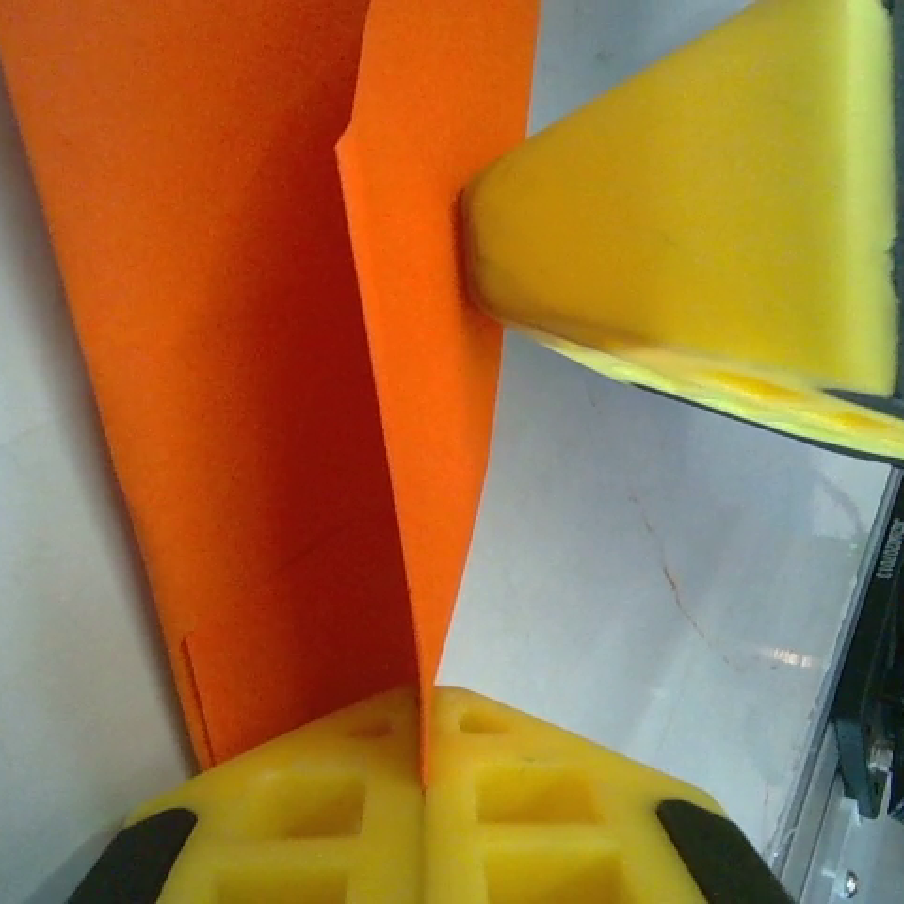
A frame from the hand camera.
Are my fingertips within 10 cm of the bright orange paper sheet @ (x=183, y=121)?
Yes.

